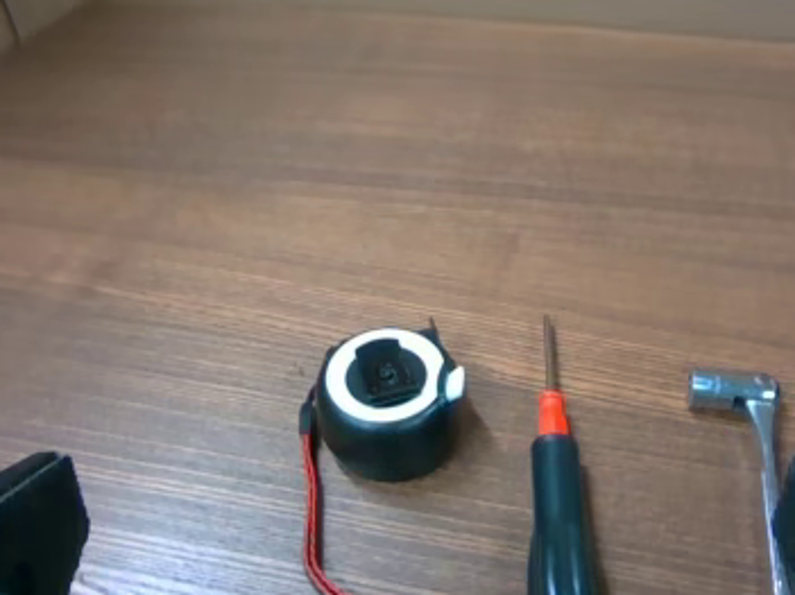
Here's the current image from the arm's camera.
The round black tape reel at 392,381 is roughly 0.050 m across.
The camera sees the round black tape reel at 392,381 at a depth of 0.273 m.
